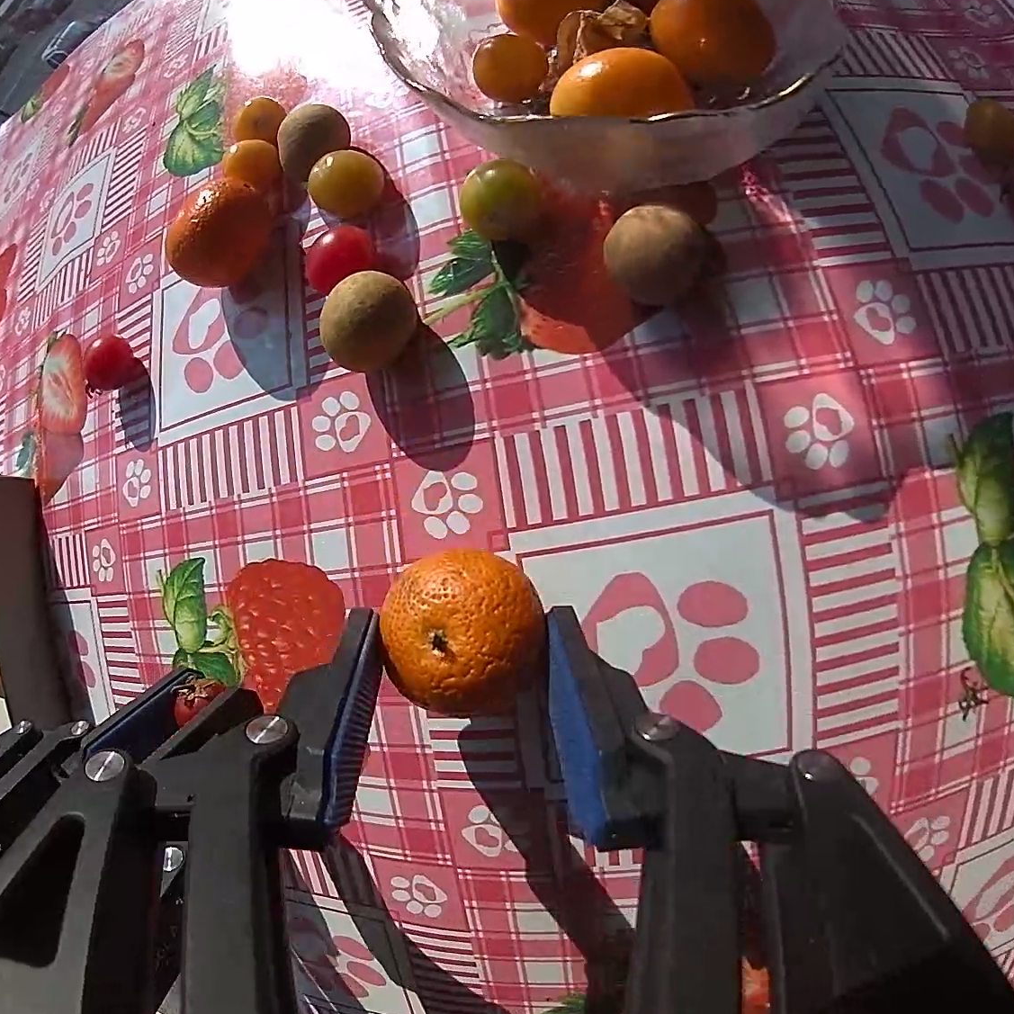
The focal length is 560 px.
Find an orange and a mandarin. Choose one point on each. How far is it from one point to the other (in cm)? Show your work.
Orange: at (464, 628), depth ≈ 10.6 cm
Mandarin: at (724, 48), depth ≈ 9.7 cm
Difference in the image plane ≈ 15.6 cm
Depth difference = 10.6 - 9.7 = 0.9 cm
Distance = √(difference in the image plane² + depth difference²) = √(15.6² + 0.9²) = 15.6 cm
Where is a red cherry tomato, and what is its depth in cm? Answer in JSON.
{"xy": [345, 251], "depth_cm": 14.4}
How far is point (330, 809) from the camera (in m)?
0.065
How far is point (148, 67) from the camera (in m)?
0.230
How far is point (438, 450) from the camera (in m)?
0.147
